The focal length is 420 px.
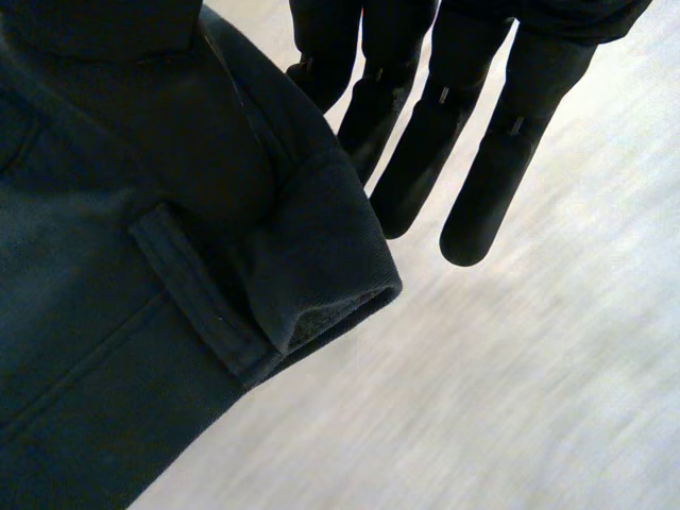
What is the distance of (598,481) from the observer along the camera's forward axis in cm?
46.7

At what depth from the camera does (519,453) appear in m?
0.48

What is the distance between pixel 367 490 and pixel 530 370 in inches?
9.48

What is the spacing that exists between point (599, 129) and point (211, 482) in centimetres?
69.2

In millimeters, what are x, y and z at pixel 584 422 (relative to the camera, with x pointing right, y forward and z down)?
(292, 486, 200)

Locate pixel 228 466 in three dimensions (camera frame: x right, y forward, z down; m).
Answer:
(-0.127, 0.492, 0.255)

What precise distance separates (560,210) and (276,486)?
50.1 cm

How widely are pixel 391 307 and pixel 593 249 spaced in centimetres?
27.7

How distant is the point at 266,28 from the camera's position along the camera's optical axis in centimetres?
66.7

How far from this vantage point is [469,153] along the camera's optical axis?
0.59m

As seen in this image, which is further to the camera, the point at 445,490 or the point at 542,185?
the point at 542,185

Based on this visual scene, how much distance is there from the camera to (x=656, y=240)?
54.2 cm

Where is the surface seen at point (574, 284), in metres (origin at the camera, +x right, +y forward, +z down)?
(0.306, 0.534, 0.042)

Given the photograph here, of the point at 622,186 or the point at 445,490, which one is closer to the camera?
the point at 445,490

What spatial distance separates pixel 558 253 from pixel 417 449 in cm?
30.8

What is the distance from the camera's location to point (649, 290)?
52.6cm

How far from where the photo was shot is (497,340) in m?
0.52

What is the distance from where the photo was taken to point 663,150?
0.57 metres

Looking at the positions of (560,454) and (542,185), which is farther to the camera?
(542,185)

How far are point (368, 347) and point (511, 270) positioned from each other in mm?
213

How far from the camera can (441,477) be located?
476mm
